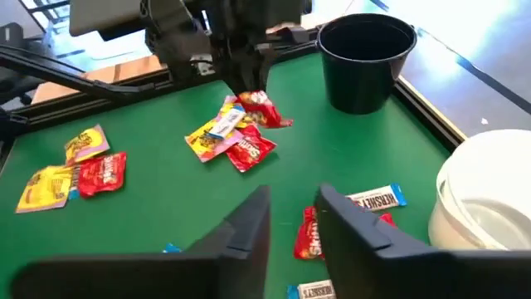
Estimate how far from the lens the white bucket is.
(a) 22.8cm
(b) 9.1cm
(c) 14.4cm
(a) 22.8cm
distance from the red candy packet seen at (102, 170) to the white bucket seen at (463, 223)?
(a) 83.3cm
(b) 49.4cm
(b) 49.4cm
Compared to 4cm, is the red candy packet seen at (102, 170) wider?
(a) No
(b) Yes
(b) Yes
